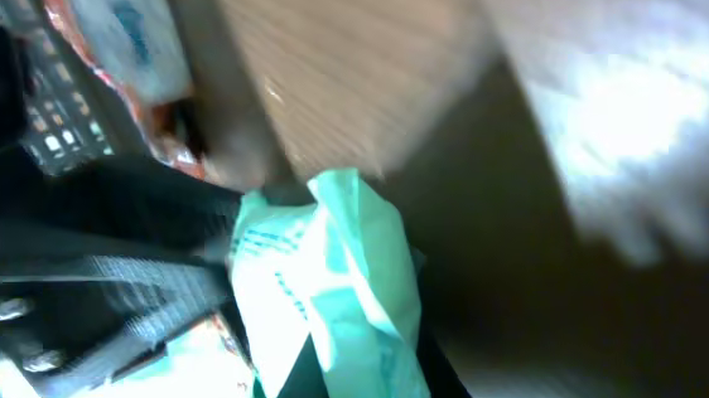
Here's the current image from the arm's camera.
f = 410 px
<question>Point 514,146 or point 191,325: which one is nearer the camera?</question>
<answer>Point 514,146</answer>
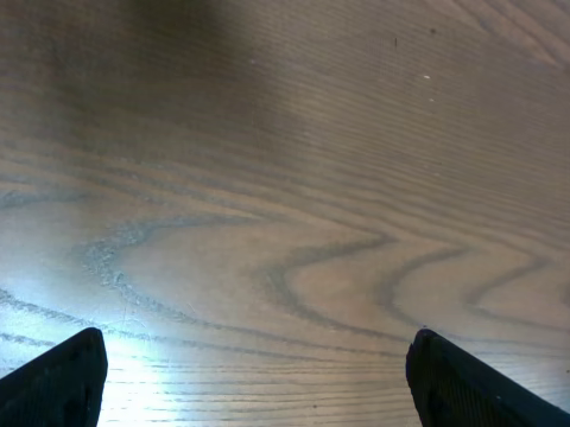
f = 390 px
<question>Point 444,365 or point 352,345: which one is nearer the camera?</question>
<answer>Point 444,365</answer>
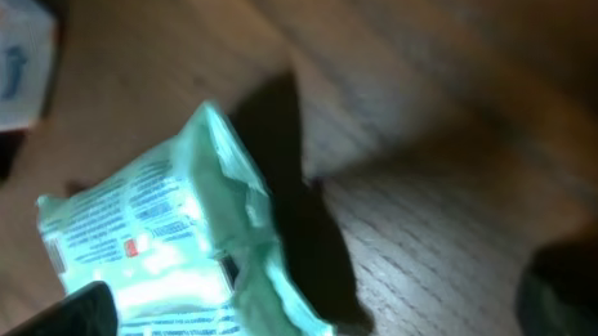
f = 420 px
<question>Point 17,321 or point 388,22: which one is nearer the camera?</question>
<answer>Point 388,22</answer>
